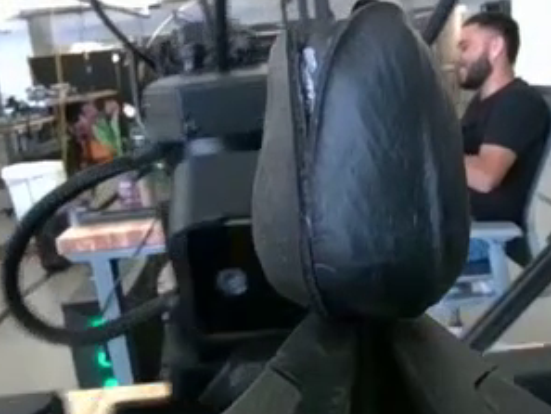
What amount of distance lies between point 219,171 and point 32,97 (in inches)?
217.43

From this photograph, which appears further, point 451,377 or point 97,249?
point 97,249

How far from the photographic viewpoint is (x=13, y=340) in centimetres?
315.5

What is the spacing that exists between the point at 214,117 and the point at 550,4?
4372 mm

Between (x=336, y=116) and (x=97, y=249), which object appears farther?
(x=97, y=249)

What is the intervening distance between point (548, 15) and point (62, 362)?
364.7 centimetres

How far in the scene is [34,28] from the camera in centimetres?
527.3

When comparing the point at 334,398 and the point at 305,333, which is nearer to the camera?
the point at 334,398

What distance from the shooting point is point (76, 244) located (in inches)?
65.89

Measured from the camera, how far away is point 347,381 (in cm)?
7.2

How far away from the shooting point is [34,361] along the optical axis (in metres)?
2.898

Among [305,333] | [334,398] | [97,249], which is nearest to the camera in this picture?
[334,398]

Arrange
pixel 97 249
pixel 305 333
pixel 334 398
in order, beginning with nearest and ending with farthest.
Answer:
pixel 334 398 → pixel 305 333 → pixel 97 249

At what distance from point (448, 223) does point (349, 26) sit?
0.108ft

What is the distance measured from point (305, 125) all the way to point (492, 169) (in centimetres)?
184.5

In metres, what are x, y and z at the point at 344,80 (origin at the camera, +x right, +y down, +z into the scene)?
(0.010, -0.019, 0.089)

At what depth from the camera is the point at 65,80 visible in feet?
17.059

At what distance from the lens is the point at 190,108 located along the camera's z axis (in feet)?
0.684

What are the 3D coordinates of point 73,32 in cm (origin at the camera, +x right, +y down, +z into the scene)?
(-174.3, -150.8, 533.5)

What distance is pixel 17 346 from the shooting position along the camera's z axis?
307.6 centimetres

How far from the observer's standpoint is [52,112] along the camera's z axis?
17.301 ft

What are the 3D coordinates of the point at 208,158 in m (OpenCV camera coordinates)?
(-0.022, -0.016, 0.206)

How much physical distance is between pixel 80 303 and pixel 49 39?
12.616ft
